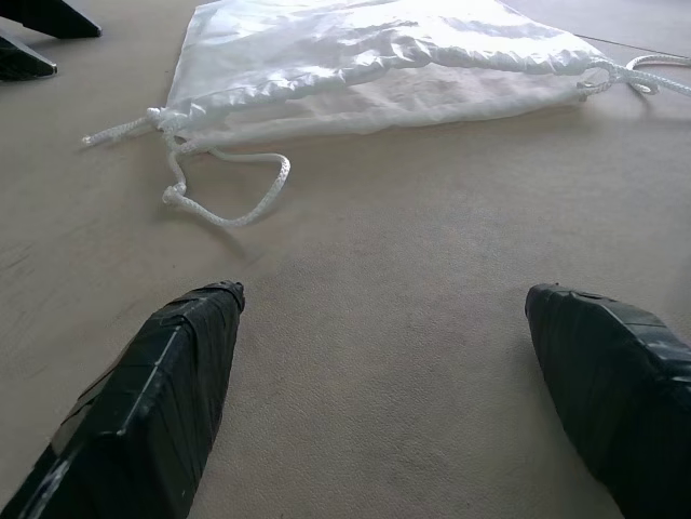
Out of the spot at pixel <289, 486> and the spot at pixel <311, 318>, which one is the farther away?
the spot at pixel <311, 318>
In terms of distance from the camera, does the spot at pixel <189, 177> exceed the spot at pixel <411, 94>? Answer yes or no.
no
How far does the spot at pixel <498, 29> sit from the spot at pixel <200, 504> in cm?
22.1 centimetres
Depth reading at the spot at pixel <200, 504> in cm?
7.9 centimetres
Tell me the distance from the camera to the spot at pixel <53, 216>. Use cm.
15.0 centimetres
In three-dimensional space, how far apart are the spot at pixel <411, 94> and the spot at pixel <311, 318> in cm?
11.9 centimetres
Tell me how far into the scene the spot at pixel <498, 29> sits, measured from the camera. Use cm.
19.9 centimetres
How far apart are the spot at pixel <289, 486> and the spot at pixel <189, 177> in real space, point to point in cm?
11.7 centimetres
